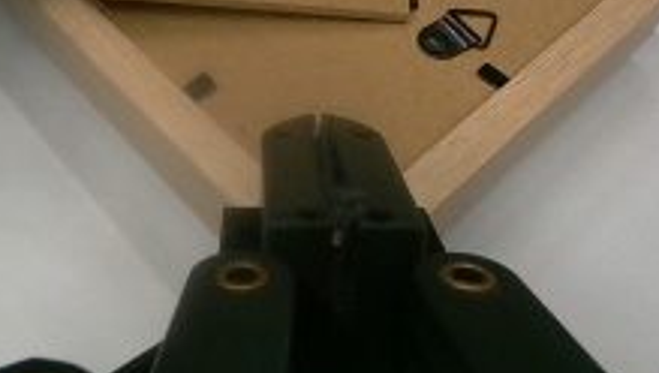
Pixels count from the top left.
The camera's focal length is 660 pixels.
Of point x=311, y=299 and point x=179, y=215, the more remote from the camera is point x=179, y=215.
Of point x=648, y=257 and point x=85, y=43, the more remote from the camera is point x=648, y=257.
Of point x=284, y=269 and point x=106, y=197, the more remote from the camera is point x=106, y=197.
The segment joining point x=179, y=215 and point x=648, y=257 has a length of 0.10 metres.
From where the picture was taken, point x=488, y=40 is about 0.13 metres away.
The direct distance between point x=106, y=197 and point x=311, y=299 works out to 0.08 metres.
